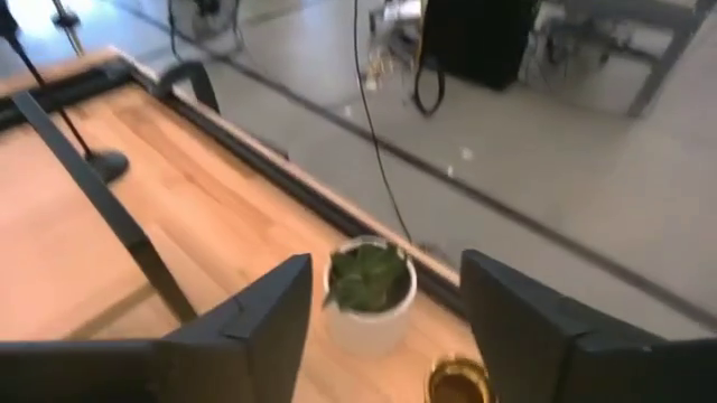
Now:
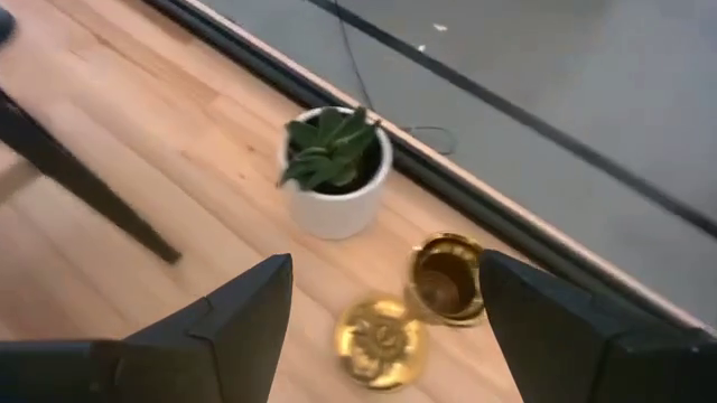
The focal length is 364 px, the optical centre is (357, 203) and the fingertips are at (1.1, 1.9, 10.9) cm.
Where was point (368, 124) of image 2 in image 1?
[398, 258]
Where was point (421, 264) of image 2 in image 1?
[435, 383]
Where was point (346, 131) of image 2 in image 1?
[380, 263]
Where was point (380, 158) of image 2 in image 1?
[408, 286]
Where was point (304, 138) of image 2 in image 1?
[344, 266]
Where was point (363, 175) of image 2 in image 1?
[393, 299]
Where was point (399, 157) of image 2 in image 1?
[425, 282]
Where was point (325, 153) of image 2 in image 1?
[362, 281]
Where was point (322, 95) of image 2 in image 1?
[360, 226]
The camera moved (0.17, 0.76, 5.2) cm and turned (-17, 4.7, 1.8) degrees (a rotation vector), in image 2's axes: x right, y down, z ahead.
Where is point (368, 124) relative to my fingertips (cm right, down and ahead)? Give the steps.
Match in image 1: (398, 258)
Lens distortion: small
Corrected for the turn = (398, 258) rotated by (17, -4.7, -1.8) degrees = (368, 148)
Parallax in y = 148 - 124 = 24 px
Pixels from centre = 148 - 203 = -55 px
Depth = (focal length * move down - pixels from centre * move ahead) / parallax = (364 * 0.76 - (-55) * 5.2) / 24 = (276.64 - (-286)) / 24 = 562.64 / 24 = 23.4 cm
Right of the camera = (x - centre x) * depth / focal length = (368 - 357) * 23.4 / 364 = 0.7 cm
Down from the camera = (y - centre y) * depth / focal length = (124 - 203) * 23.4 / 364 = -5.1 cm
From the fingertips = (right, down, depth) - fingertips = (0.7, -5.1, 23.4) - (1.1, 1.9, 10.9) = (-0.4, -7.0, 12.5) cm
Between the fingers? no
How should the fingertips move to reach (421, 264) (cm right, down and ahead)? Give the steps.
Match in image 1: (435, 383)
Lens distortion: small, but the point shifts too little to triangulate reliably
Depth by eye ~ 18.0 cm
Right of the camera = (x - centre x) * depth / focal length = (421 - 357) * 18.0 / 364 = 3.2 cm
Down from the camera = (y - centre y) * depth / focal length = (264 - 203) * 18.0 / 364 = 3.0 cm
From the fingertips = (right, down, depth) - fingertips = (3.2, 3.0, 18.0) - (1.1, 1.9, 10.9) = (2.1, 1.1, 7.1) cm
Between the fingers? no
